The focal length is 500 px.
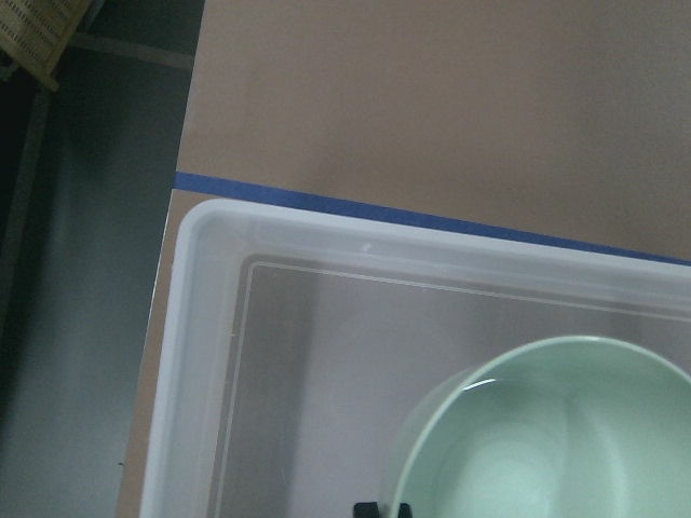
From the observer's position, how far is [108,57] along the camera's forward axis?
1097 millimetres

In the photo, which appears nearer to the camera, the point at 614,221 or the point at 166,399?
the point at 166,399

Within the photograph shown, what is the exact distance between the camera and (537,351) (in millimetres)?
189

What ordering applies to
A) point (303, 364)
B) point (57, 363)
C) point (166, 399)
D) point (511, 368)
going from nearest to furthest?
point (166, 399), point (511, 368), point (303, 364), point (57, 363)

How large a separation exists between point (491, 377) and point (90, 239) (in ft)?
3.422

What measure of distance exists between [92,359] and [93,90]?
580 mm

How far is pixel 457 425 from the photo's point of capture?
0.726ft

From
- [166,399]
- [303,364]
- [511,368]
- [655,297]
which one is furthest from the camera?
[655,297]

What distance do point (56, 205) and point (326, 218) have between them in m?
1.073

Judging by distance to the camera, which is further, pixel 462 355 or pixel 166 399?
pixel 462 355

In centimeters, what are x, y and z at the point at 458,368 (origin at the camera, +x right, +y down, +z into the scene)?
(6.4, 6.1, 28.7)

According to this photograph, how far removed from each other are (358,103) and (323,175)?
48 mm

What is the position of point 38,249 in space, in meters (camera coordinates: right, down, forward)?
(-0.646, -0.026, 1.052)

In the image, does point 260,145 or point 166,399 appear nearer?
point 166,399

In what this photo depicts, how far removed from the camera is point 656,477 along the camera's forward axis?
0.657 ft

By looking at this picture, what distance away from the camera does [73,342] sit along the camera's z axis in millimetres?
1043

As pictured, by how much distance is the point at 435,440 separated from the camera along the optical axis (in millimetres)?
219

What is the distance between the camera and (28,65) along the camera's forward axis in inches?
38.33

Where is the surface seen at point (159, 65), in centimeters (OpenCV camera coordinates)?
(-41.2, -43.4, 110.6)

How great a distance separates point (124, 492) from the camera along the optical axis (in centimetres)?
26.4

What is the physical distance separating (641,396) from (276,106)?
0.229 meters

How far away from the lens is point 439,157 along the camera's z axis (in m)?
0.295

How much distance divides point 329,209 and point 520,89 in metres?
0.138
